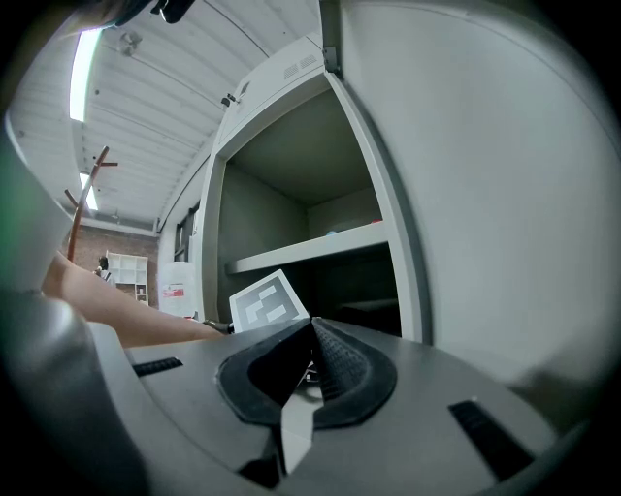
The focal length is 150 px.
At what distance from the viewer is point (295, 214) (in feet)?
1.665

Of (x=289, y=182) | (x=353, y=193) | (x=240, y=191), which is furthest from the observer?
(x=353, y=193)

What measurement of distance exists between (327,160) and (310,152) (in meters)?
0.055

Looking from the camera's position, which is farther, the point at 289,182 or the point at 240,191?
the point at 289,182

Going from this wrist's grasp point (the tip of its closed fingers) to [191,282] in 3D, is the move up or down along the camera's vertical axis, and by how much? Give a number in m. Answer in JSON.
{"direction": "down", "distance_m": 0.240}

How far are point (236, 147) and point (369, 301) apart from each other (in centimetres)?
53.9

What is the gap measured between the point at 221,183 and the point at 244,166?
90 mm

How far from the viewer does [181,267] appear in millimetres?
951

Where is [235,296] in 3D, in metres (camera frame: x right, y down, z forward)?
(-0.079, 0.052, 0.137)

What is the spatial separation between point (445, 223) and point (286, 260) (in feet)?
0.540

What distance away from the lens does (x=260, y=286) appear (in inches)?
5.56

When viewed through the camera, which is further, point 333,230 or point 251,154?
point 333,230

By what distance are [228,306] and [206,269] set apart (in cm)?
8.1

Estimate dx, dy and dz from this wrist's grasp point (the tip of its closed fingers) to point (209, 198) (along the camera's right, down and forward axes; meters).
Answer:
(-0.171, -0.137, 0.110)

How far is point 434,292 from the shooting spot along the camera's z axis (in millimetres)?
63

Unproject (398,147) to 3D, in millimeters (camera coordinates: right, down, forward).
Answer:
(55, -63, 75)

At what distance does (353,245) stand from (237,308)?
0.131 m

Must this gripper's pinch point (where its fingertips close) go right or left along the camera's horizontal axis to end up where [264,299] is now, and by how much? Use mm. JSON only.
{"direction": "left", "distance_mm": 37}

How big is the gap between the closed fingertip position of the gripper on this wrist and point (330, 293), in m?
0.427

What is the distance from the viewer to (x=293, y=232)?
479 mm

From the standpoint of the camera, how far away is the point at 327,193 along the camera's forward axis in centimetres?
49.7

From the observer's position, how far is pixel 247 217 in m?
0.318

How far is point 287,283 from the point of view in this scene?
0.454 feet

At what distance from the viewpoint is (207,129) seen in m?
1.253

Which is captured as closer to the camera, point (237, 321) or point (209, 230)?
point (237, 321)

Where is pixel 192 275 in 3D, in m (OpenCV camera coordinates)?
(-0.989, 0.243, 1.006)

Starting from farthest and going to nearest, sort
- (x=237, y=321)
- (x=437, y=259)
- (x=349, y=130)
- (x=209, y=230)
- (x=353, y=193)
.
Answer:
(x=353, y=193) → (x=349, y=130) → (x=209, y=230) → (x=237, y=321) → (x=437, y=259)
